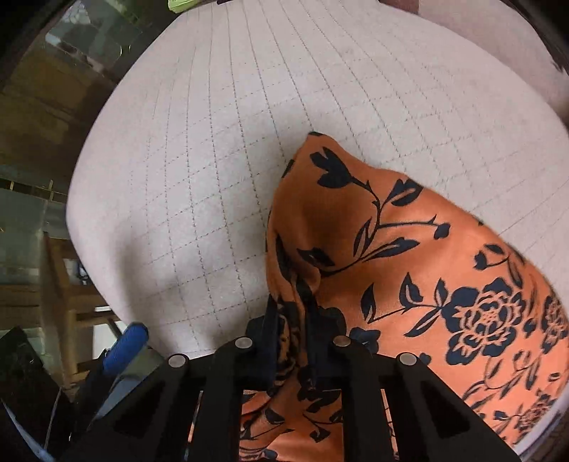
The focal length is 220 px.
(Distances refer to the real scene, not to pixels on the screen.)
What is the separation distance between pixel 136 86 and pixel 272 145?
28.9 centimetres

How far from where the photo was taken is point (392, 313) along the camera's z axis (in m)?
0.126

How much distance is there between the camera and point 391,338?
12.7cm

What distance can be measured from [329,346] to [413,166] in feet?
0.475

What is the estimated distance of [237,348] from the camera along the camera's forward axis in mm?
75

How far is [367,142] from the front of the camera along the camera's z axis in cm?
15.1

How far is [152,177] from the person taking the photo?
0.629 feet

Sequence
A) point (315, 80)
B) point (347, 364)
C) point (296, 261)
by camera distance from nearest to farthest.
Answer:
point (347, 364) < point (296, 261) < point (315, 80)

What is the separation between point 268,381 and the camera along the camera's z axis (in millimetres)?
66

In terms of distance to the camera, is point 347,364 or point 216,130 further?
point 216,130

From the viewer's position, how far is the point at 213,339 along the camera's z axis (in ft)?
0.562

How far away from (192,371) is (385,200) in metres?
0.140

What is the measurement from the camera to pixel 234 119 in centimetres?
17.4

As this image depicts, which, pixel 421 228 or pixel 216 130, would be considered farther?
pixel 216 130

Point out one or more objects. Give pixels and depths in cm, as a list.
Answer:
- pale quilted mattress (221,170): 17.3 cm

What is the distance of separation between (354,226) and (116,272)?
0.900ft

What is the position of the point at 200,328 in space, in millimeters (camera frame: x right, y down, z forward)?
(-77, 77, 174)

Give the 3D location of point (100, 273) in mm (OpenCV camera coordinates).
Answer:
(-265, 44, 224)
